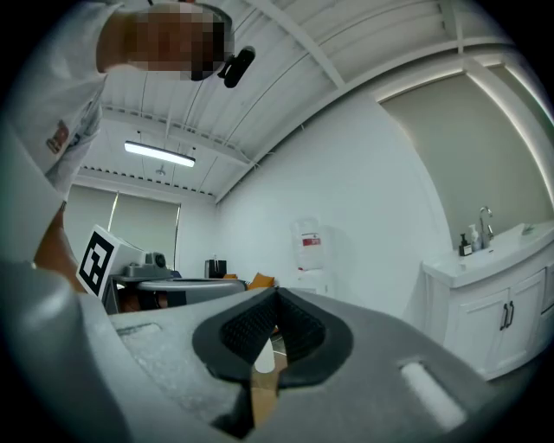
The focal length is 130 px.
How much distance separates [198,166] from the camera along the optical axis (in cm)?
240.7

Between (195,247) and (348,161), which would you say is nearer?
(348,161)

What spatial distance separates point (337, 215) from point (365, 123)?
104.9cm

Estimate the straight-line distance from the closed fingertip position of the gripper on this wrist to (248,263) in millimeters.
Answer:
2220

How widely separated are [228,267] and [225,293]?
2987mm

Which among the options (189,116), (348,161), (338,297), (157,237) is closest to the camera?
(338,297)

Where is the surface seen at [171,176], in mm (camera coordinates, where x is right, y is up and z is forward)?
(-2518, 1060, 2506)

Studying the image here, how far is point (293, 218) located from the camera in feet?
5.166

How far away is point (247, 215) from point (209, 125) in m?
1.661

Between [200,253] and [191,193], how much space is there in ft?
5.456

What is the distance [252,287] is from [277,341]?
0.759m

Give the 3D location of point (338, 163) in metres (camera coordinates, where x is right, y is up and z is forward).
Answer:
(0.636, 0.611, 1.223)

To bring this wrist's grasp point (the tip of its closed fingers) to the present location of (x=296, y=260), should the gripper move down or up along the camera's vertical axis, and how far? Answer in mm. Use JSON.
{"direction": "down", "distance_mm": 308}

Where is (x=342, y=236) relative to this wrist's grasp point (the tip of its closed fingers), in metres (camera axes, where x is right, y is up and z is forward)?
(0.594, -0.085, 1.007)

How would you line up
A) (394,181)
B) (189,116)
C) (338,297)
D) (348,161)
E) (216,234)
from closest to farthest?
(394,181), (338,297), (348,161), (189,116), (216,234)

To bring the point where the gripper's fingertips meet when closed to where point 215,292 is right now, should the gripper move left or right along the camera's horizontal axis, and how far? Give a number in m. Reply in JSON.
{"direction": "left", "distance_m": 0.053}

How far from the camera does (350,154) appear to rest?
3.729 feet

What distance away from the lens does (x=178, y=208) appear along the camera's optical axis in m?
2.982

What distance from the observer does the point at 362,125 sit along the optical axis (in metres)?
1.047

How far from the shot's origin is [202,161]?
7.520 ft

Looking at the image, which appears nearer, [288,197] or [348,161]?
[348,161]

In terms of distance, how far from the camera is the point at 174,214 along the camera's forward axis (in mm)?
2875

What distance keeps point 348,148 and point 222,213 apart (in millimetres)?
3234

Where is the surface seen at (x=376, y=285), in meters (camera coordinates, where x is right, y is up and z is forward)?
(0.774, -0.502, 0.825)

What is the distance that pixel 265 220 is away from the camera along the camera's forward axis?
1.973 m

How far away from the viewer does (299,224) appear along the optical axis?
1172 millimetres
